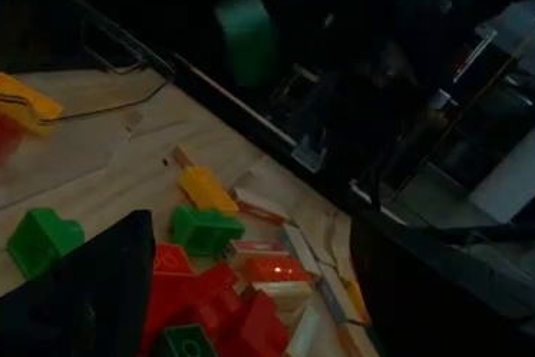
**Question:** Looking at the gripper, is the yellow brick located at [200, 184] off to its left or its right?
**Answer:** left

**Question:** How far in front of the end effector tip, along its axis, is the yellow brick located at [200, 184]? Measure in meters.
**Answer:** 0.37 m

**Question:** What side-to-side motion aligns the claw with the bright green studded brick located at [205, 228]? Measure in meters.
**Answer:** left: 0.02 m

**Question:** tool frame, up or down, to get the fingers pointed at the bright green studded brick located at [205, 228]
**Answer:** down

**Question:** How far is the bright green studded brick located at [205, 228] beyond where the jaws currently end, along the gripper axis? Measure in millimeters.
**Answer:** 270 mm

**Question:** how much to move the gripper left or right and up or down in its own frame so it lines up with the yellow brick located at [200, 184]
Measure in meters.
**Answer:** left: 0.03 m; down: 0.15 m

